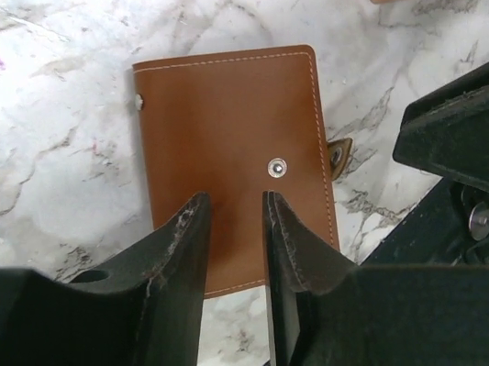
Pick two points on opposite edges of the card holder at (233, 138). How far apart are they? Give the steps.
Actual size ≈ 10.2 cm
Edges: (234, 52), (263, 281)
Size in pixels = sqrt((263 - 234)^2 + (281 - 52)^2) = 231 px
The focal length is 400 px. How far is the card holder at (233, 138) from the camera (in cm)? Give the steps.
Depth = focal length * actual size / size in pixels = 400 * 10.2 / 231 = 17.7 cm
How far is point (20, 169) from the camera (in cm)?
15.1
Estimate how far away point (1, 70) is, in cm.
14.5
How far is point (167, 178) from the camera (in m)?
0.166
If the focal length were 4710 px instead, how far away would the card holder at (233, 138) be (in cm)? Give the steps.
Depth = focal length * actual size / size in pixels = 4710 * 10.2 / 231 = 208.0 cm
